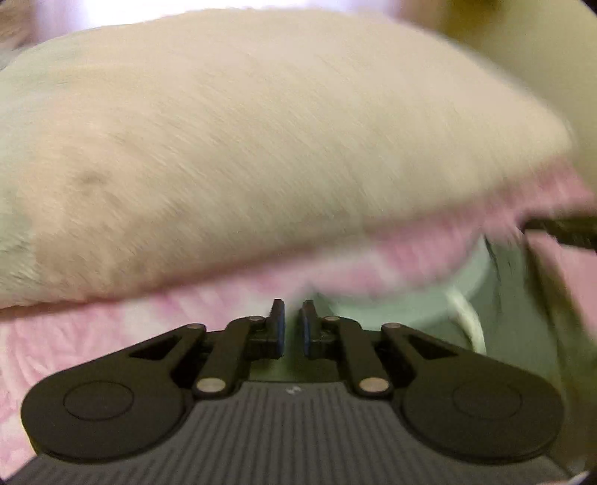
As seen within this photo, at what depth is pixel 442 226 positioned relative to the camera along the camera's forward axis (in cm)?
23.9

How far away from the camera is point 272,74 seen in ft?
0.553

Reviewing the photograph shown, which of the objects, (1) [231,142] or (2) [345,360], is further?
(1) [231,142]

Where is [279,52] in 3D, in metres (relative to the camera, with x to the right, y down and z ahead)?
(-0.013, -0.162, 0.199)

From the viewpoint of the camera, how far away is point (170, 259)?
0.147 m

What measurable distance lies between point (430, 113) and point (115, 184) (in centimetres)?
24.2

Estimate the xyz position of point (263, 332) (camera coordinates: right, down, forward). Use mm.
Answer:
(-12, 34, 101)

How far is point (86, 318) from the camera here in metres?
0.145

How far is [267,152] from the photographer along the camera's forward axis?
5.89 inches

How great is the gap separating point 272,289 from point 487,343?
6.82 inches

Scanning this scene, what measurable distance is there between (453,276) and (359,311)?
0.316 feet

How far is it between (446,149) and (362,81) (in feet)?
0.296

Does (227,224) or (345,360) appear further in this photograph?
(227,224)

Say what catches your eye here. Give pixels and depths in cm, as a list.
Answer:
- green garment [515, 328]: 18.0 cm
- bed [112, 336]: 14.3 cm

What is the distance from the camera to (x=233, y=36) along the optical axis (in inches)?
8.79

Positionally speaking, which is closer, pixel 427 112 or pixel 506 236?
pixel 427 112

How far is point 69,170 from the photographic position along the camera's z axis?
4.57 inches

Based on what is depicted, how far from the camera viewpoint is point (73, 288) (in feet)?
0.431
